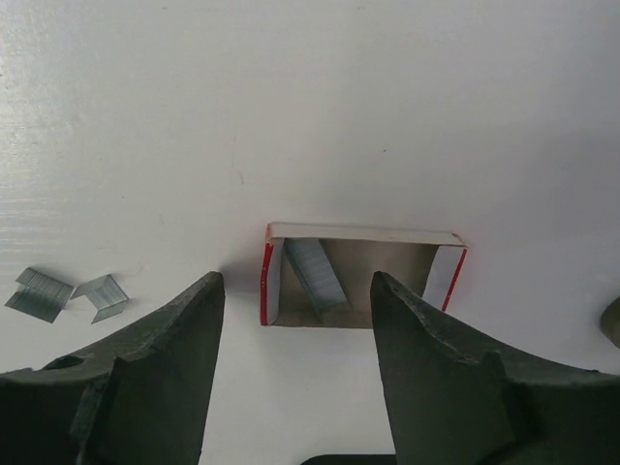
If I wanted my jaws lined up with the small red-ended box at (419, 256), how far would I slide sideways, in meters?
About 0.045 meters to the right.
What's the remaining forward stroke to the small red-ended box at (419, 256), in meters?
Roughly 0.007 meters ahead of the tips.
